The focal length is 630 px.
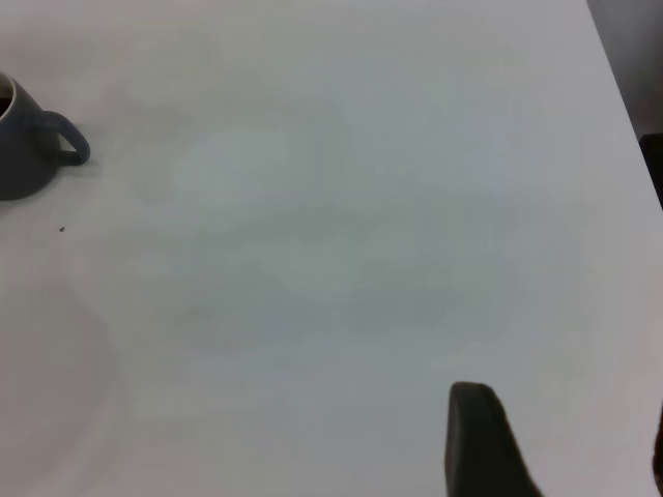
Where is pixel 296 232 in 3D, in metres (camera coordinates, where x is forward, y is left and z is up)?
(0.559, 0.026, 0.019)

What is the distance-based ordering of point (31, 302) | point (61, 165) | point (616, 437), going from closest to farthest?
point (616, 437) < point (31, 302) < point (61, 165)

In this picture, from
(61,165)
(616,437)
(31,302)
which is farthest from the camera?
(61,165)

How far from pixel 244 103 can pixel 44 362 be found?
12.08 inches

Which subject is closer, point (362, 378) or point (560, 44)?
point (362, 378)

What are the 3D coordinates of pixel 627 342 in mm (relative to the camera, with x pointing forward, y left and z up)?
(505, -239, -70)

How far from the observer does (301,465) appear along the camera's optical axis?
46.2 centimetres

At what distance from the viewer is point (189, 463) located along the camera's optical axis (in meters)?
0.46

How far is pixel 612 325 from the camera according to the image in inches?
20.17

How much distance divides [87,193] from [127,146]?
6.1 cm

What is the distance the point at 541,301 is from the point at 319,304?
183mm

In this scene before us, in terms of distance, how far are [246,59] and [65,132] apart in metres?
0.20

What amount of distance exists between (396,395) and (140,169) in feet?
1.04

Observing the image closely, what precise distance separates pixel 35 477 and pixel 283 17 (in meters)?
0.51

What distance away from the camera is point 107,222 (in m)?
0.57

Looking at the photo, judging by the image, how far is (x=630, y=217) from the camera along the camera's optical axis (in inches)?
22.08

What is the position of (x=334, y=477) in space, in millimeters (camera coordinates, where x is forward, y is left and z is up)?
(457, -6, -162)

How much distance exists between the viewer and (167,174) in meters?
0.59

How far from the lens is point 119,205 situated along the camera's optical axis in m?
0.58

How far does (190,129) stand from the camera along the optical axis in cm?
61.8

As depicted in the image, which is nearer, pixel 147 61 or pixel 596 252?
pixel 596 252

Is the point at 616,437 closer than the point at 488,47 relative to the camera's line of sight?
Yes

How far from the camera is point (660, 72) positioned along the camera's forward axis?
3.662ft
